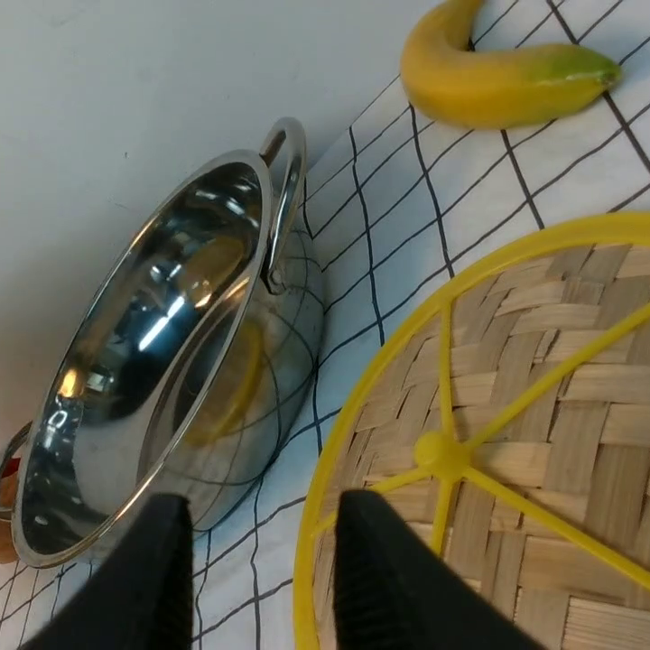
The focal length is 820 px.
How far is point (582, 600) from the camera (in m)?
0.232
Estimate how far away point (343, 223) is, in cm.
49.6
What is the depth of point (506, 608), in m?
0.251
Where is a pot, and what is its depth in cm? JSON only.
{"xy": [181, 382], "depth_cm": 58.3}
